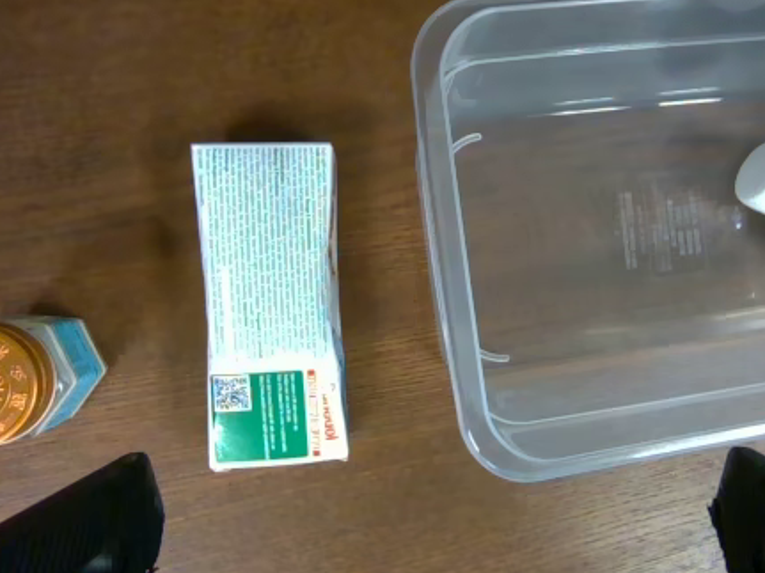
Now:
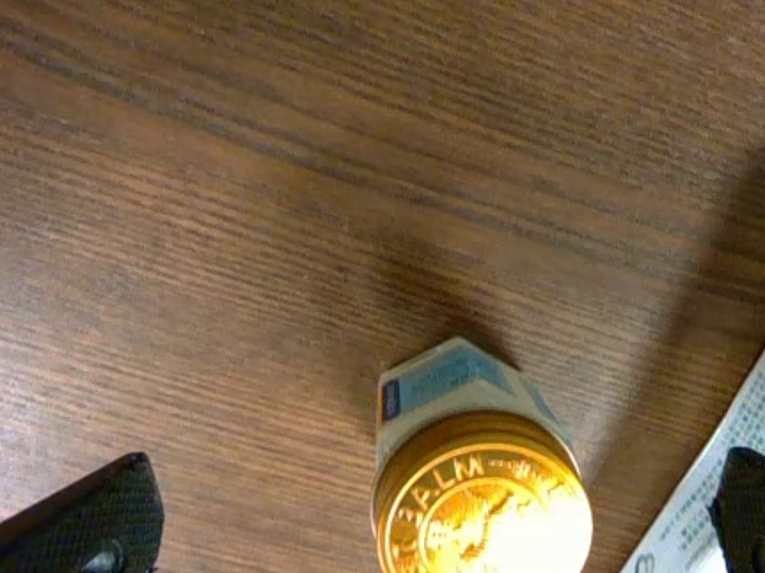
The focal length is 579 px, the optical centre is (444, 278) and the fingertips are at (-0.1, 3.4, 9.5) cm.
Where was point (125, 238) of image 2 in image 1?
out of view
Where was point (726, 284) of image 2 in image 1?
[178, 207]
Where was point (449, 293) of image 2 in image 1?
[6, 294]
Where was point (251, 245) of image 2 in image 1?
out of view
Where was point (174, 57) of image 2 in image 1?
out of view
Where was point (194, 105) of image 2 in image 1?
out of view
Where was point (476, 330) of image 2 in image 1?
[38, 307]
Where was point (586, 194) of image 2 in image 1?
[59, 199]
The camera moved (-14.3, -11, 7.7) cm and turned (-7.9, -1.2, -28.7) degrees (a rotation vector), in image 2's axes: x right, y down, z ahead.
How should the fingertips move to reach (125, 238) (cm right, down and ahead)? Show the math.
Match in image 1: out of view, so can't triangulate
Depth: about 13.4 cm
Right of the camera = (x - centre x) * depth / focal length = (125 - 444) * 13.4 / 579 = -7.4 cm
Down from the camera = (y - centre y) * depth / focal length = (238 - 278) * 13.4 / 579 = -0.9 cm
From the fingertips = (right, down, depth) - fingertips = (-7.4, -0.9, 13.4) - (-0.1, 3.4, 9.5) = (-7.3, -4.3, 3.9) cm
Is that point where the fingertips would close? no
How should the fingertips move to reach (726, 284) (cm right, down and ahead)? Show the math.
Match in image 1: (178, 207)
Lens distortion: small
With the camera's turn undone = (178, 207) rotated by (7.9, 1.2, 28.7) degrees = (270, 7)
Shift in x = 270 - 726 = -456 px
Pixels from centre = 270 - 444 = -174 px
Depth = (focal length * move right - pixels from centre * move ahead) / shift = (579 * (-14.3) - (-174) * 7.7) / (-456) = (-8279.7 - (-1339.8)) / (-456) = -6939.9 / (-456) = 15.2 cm
Right of the camera = (x - centre x) * depth / focal length = (726 - 444) * 15.2 / 579 = 7.4 cm
Down from the camera = (y - centre y) * depth / focal length = (284 - 278) * 15.2 / 579 = 0.2 cm
From the fingertips = (right, down, depth) - fingertips = (7.4, 0.2, 15.2) - (-0.1, 3.4, 9.5) = (7.5, -3.2, 5.7) cm
Is that point where the fingertips would close? no
